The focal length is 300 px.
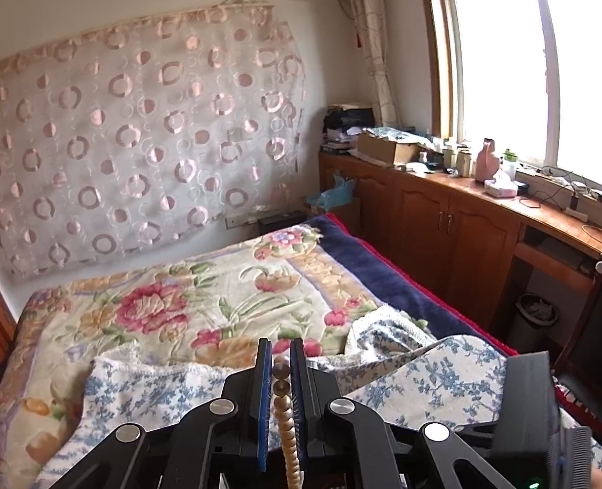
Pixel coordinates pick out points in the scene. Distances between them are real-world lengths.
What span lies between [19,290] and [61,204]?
70.7cm

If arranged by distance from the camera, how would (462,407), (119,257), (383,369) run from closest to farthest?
(462,407), (383,369), (119,257)

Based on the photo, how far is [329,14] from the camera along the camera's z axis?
1.802m

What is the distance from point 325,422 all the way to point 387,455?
0.076ft

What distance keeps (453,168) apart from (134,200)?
192.4 centimetres

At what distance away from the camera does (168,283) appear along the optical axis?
1.088m

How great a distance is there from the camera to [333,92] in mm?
2069

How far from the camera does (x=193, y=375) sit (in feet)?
2.173

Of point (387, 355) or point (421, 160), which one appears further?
point (421, 160)

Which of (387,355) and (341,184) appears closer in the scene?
(387,355)

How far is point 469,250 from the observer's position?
4.262 feet

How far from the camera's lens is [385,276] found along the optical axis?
1081mm

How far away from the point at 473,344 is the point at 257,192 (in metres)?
1.826

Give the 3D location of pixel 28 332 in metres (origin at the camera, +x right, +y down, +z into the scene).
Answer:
(-0.985, 0.293, 0.736)

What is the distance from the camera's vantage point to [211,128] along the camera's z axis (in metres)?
1.766

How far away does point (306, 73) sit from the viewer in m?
1.919

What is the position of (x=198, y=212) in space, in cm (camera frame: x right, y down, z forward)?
(-67.4, -22.2, 192.6)

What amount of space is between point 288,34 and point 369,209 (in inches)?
52.57

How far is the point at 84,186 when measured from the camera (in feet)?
4.837

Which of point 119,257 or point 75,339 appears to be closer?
point 75,339

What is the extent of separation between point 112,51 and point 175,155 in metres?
0.816

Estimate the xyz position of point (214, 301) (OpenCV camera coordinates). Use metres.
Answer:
(-0.296, 0.193, 0.996)

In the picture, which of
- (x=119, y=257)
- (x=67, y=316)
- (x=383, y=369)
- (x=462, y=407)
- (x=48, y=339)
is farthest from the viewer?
(x=119, y=257)
